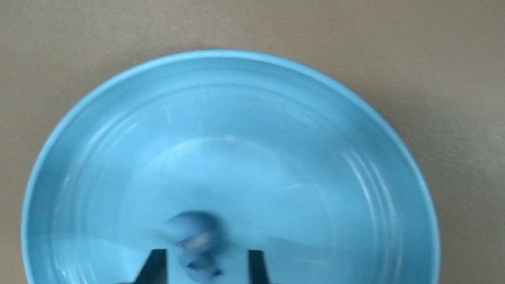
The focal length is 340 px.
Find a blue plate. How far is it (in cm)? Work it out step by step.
Pixel: (248, 138)
Edges: (23, 221), (426, 187)
Size in pixels = sqrt((426 - 23)^2 + (221 - 187)^2) = 404 px
Physical size: about 18.7 cm
Depth = focal length * physical size / size in pixels = 340 * 18.7 / 404 = 15.7 cm
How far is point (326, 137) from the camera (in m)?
0.155
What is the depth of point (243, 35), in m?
0.162
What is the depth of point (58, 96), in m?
0.176
